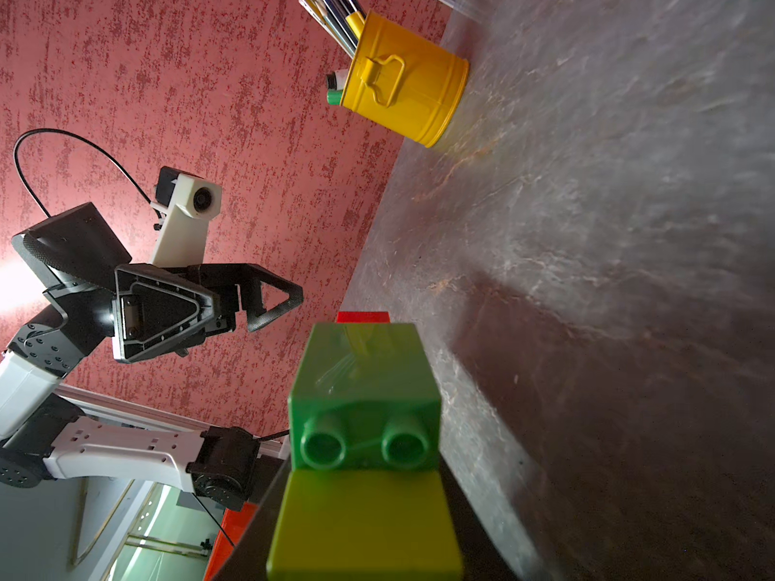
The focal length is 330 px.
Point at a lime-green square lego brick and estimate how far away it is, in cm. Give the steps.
Pixel: (362, 523)
Opposite edges: (276, 525), (452, 525)
Apparent size = 452 − 276 = 176 px
Real size ≈ 3.2 cm
Distance = focal length × real size ÷ apparent size = 330 × 3.2 ÷ 176 = 6.0 cm
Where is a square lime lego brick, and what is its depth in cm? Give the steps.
Pixel: (365, 398)
Opposite edges: (289, 396), (440, 396)
Apparent size = 440 − 289 = 151 px
Real size ≈ 3.2 cm
Distance = focal length × real size ÷ apparent size = 330 × 3.2 ÷ 151 = 7.0 cm
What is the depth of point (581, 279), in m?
0.13
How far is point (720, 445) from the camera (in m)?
0.07
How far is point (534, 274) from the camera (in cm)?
15.2
